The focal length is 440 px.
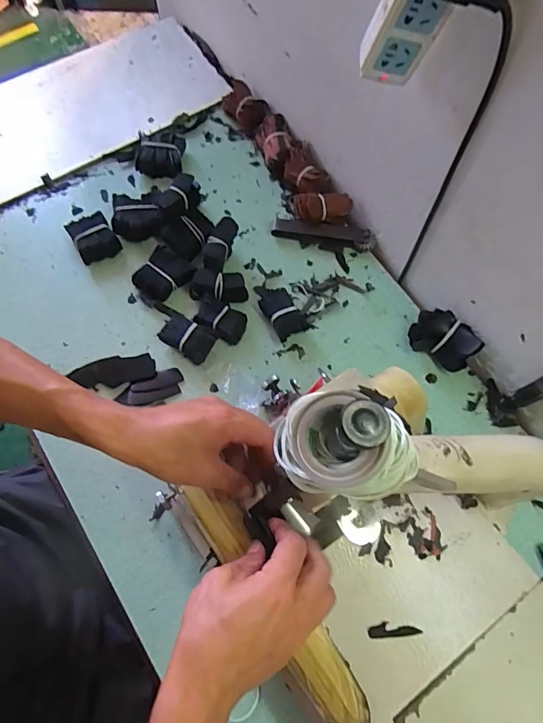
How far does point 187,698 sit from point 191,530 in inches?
10.03

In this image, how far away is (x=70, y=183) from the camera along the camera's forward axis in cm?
68.5

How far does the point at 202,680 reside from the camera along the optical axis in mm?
248

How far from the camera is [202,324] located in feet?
1.888

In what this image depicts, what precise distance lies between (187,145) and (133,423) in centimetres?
55.6

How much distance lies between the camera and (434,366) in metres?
0.611

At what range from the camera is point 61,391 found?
316mm

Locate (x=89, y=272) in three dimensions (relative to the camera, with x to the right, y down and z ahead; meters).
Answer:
(-0.261, -0.122, 0.626)

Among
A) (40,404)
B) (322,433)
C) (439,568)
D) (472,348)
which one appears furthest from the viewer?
(472,348)

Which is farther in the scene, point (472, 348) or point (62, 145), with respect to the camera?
point (62, 145)

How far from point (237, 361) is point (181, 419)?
10.29 inches

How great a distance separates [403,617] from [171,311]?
1.505ft

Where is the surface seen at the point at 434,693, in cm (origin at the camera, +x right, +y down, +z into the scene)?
(12.9, 26.7, 33.0)

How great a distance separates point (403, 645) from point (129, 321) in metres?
0.498

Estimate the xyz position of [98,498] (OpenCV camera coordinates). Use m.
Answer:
(-0.211, 0.167, 0.503)

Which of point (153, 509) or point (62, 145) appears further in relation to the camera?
point (62, 145)

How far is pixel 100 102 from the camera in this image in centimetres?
73.7

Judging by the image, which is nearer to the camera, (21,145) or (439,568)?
(439,568)

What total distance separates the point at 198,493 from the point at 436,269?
42.7cm

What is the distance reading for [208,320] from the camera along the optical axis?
57.8cm

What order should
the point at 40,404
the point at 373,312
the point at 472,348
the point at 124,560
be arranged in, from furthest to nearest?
the point at 373,312 → the point at 472,348 → the point at 124,560 → the point at 40,404

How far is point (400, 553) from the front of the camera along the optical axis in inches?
14.71

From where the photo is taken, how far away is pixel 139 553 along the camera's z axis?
0.482 metres
